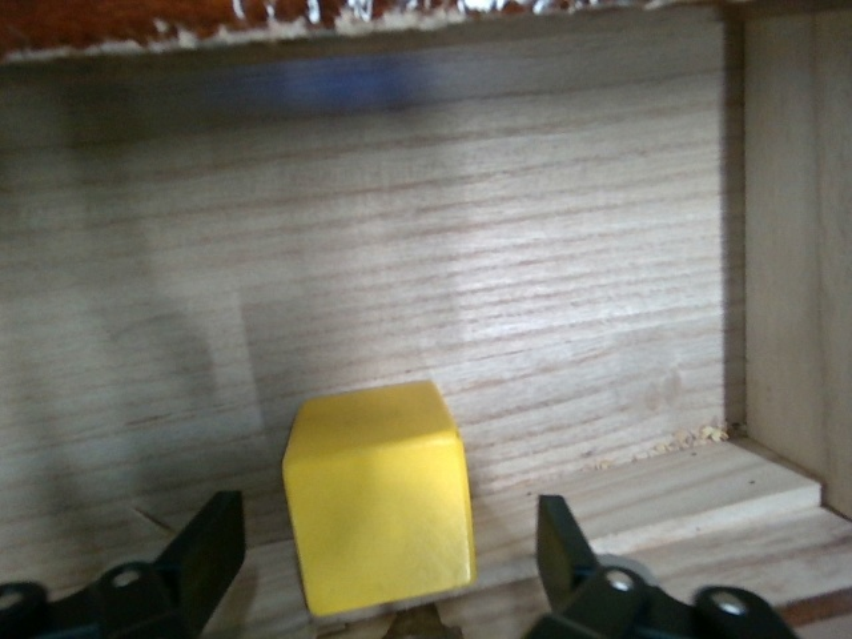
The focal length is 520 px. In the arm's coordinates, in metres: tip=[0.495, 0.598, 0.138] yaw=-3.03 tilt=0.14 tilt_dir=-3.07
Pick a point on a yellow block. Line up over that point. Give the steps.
Yellow block: at (380, 495)
Going straight down, the gripper lands at: (395, 509)
Error right in the picture ≈ -0.005 m
Error up in the picture ≈ 0.015 m
Picture right, in the arm's axes = (cos(yaw), sin(yaw)) = (cos(-3.03), sin(-3.03)) = (-0.994, -0.111)
Picture up, in the arm's axes = (-sin(yaw), cos(yaw)) = (0.111, -0.994)
Move = error right × picture right + error up × picture up = -0.005 × (-0.994, -0.111) + 0.015 × (0.111, -0.994) = (0.007, -0.014) m
Target = tip + move = (0.495, 0.598) + (0.007, -0.014) = (0.502, 0.584) m
Distance to move = √(0.007² + (-0.014)²) = 0.016 m
Lined up before moving (within 0.02 m)? 0.016 < 0.02, so yes
